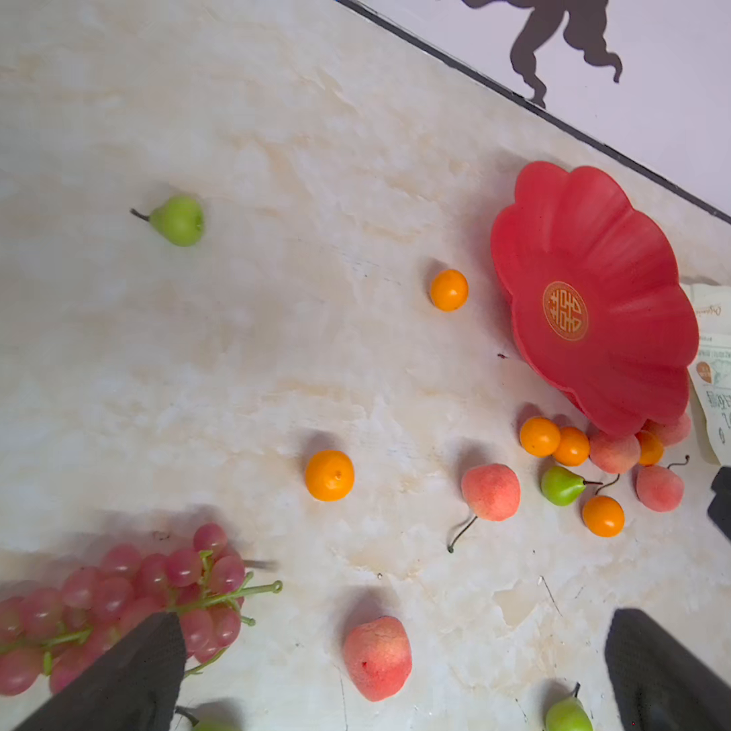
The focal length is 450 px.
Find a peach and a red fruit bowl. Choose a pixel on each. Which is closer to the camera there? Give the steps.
Peach: pixel (377, 647), depth ≈ 26.9 cm
Red fruit bowl: pixel (605, 323), depth ≈ 47.9 cm
Comparison: 26.9 < 47.9
Answer: peach
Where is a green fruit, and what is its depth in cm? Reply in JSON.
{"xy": [569, 728], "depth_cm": 32.2}
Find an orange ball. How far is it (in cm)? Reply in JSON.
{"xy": [327, 476], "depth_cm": 28.8}
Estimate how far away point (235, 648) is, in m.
0.269
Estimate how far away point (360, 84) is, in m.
0.417
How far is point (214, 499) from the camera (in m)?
0.284
